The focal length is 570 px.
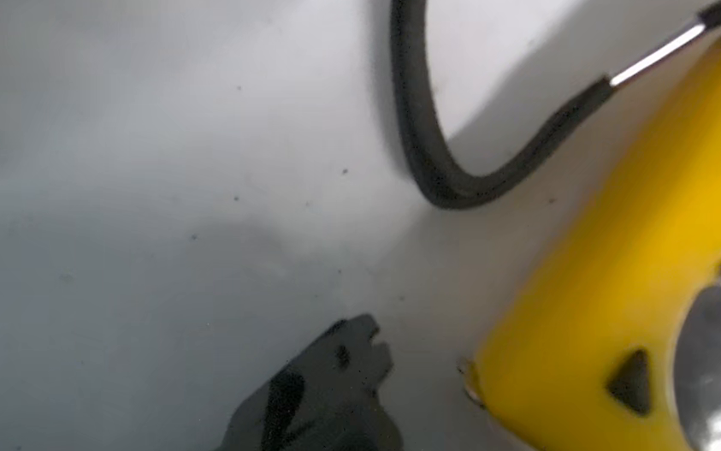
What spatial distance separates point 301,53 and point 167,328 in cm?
4.6

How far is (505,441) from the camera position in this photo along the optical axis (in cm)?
9.8

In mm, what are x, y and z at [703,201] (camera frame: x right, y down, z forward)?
(37, -2, 65)

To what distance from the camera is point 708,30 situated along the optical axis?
80mm

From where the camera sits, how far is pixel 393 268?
0.297ft

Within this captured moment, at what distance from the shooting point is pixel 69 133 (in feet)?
0.281

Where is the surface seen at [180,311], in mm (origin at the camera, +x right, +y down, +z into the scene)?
(-30, 13, 92)

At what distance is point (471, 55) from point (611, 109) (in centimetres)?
2.1

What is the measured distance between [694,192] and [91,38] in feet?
0.266

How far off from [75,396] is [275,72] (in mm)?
61

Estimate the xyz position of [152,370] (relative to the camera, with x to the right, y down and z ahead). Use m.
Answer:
(-0.035, 0.023, 0.094)

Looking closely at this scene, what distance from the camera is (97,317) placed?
0.302 ft

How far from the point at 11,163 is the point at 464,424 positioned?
3.27 inches

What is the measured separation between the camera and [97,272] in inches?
3.56

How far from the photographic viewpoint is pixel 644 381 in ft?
0.223

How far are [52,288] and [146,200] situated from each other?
2.2 cm

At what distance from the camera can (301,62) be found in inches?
3.28

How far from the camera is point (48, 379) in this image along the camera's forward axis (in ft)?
0.310
